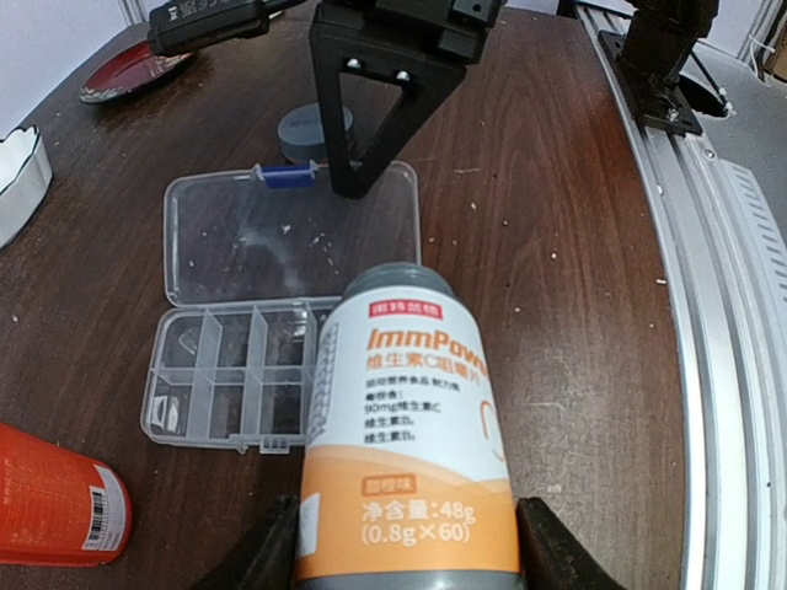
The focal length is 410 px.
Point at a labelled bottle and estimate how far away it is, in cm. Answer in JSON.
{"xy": [408, 500], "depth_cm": 7.0}
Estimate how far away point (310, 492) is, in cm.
8.1
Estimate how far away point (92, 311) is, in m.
0.20
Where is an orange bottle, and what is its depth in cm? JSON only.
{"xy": [83, 521], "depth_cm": 11.1}
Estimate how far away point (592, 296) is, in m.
0.20
